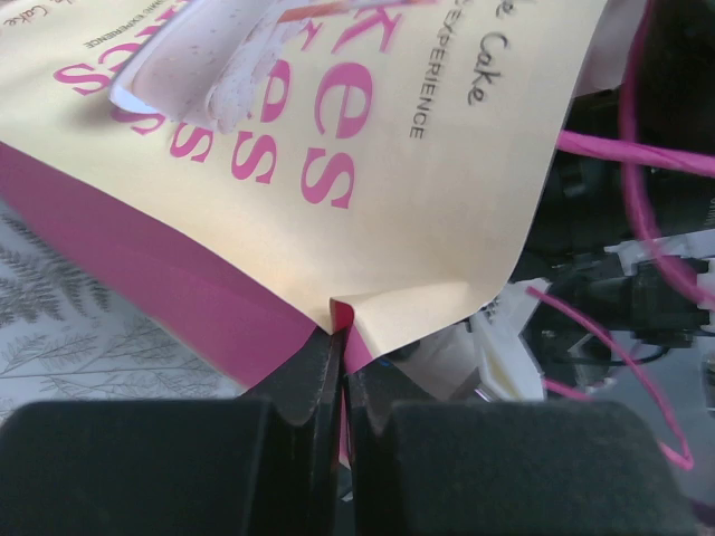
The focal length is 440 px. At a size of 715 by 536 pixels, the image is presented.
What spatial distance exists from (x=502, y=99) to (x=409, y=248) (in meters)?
0.049

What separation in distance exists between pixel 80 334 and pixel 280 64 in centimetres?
22.2

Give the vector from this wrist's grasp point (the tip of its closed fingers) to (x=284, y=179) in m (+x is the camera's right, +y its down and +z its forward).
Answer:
(-0.021, -0.050, 0.003)

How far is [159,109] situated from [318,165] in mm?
99

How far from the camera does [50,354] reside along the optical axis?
0.881ft

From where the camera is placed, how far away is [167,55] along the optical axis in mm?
210

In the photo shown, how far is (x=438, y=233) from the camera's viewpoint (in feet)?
0.423

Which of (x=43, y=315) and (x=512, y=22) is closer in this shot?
(x=512, y=22)

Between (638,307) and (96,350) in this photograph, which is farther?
(638,307)

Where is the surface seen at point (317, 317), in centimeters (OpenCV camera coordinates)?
(-0.9, 1.3, 12.6)

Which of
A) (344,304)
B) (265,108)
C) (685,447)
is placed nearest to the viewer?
(344,304)

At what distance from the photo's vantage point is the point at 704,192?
0.142m

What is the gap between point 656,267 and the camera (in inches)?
17.07

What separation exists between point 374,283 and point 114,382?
23.2 centimetres

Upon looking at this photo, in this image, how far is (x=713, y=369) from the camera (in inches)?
26.75

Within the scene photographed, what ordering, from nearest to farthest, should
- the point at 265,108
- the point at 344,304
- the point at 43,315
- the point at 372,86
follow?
the point at 344,304, the point at 372,86, the point at 265,108, the point at 43,315

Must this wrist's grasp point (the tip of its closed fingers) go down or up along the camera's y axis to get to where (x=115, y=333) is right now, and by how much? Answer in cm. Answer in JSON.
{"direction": "down", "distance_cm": 2.2}

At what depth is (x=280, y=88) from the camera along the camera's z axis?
0.155 meters

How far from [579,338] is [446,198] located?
18.57 inches

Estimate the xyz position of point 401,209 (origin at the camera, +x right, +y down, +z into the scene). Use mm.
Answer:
(16, -19, 133)

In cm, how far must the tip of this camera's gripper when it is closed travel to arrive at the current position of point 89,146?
13.7

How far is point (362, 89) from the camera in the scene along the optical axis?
0.138 m

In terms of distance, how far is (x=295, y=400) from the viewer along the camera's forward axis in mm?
78

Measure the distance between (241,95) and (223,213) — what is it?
0.162 feet

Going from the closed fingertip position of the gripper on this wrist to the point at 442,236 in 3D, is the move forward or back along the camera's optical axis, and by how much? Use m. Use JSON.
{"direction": "back", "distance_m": 0.021}

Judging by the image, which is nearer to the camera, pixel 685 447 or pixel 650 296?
pixel 650 296

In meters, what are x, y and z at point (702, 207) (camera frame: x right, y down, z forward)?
(0.119, -0.022, 0.145)
